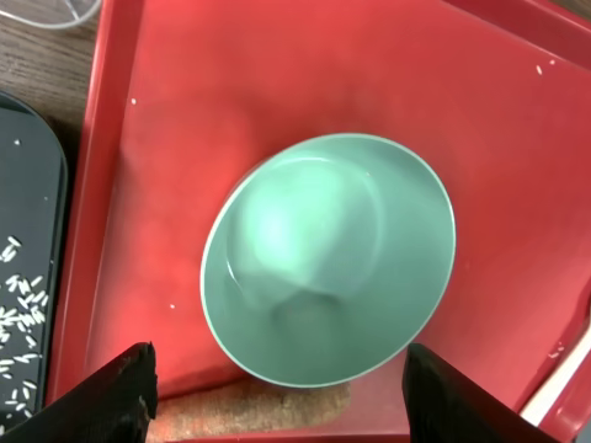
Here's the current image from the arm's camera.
Query: gripper axis vs the pale green bowl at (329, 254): inside 1.3 inches? (Y/N)
Result: N
Query: Quick check: fingertips to the pale green bowl, along the approach axis, how far (inches)?
Result: 4.8 inches
